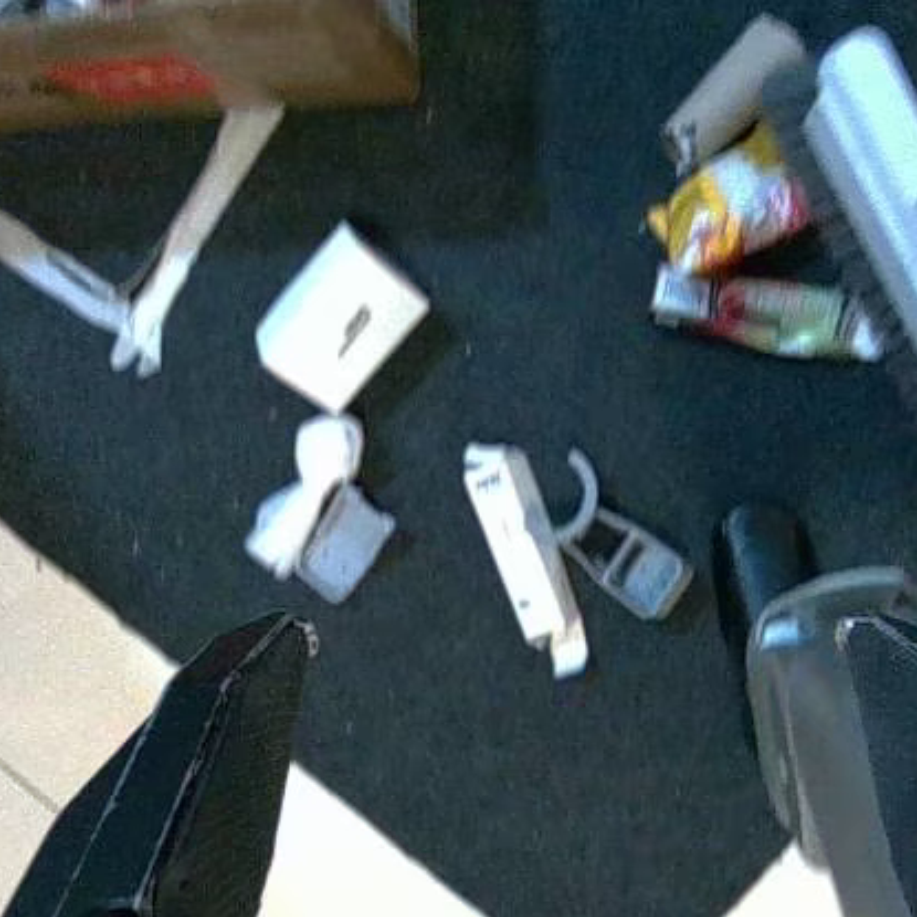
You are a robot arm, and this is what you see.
Find the true width of the small white box near <341, 319>.
a: 6 inches b: 4 inches
=> b
Could you work out the distance between the small white box near <341, 319> and the yellow snack wrapper near <743, 204>?
a: 11 inches b: 35 inches c: 19 inches
=> a
